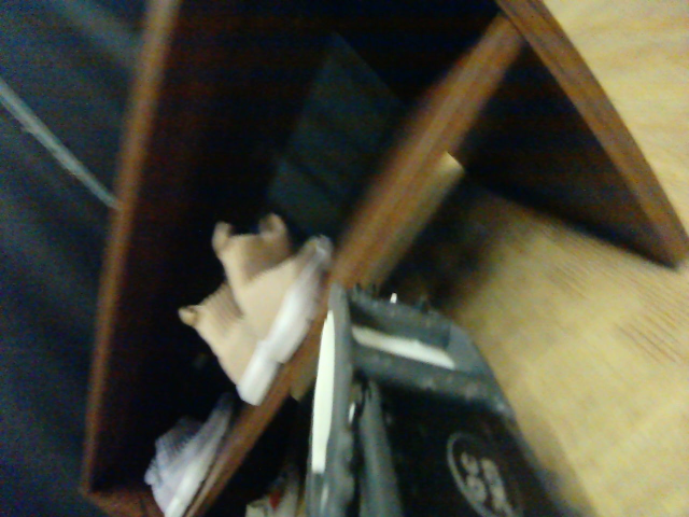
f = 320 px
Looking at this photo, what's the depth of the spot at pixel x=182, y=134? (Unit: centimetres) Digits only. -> 18.3
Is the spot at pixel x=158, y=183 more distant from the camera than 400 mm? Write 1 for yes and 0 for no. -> 0
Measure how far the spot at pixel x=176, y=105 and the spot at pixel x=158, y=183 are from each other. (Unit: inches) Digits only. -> 1.8
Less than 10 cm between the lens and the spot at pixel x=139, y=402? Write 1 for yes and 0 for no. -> 0
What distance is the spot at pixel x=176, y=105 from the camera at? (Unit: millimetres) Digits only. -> 167
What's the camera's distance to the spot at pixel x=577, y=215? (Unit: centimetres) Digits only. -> 18.0
